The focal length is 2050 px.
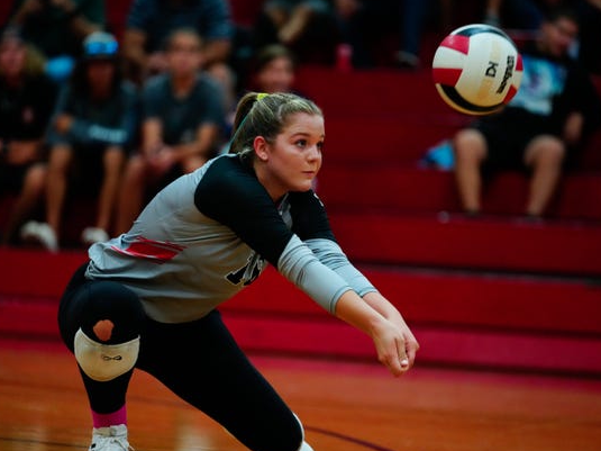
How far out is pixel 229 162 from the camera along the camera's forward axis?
237 inches

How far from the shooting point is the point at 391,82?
1480 cm

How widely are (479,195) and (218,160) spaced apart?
7084mm

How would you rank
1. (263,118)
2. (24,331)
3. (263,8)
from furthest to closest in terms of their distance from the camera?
(263,8) → (24,331) → (263,118)

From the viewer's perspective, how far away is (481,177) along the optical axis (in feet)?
42.9

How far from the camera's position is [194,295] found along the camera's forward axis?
6263 mm

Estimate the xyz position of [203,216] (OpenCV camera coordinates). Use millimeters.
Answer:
(-284, -26, 6021)

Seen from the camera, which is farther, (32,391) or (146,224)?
(32,391)

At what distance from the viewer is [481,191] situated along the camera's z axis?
13119mm

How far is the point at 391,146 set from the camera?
14.3 meters

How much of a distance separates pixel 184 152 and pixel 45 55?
9.40 feet

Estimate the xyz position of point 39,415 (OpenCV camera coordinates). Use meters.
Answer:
(-1.04, 0.76, 8.15)

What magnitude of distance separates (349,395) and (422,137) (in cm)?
459

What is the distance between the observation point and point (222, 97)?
517 inches

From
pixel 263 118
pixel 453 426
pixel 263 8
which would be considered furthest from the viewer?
pixel 263 8

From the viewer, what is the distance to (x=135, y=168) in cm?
1272

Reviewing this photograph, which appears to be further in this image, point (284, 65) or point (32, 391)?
point (284, 65)

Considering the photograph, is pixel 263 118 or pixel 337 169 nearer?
pixel 263 118

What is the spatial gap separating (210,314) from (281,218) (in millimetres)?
1119

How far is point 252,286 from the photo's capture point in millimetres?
11779

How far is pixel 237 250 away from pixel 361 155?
823 centimetres

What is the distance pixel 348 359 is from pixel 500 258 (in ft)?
3.87

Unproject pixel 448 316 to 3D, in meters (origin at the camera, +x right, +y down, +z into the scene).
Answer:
(0.84, 0.51, 11.56)
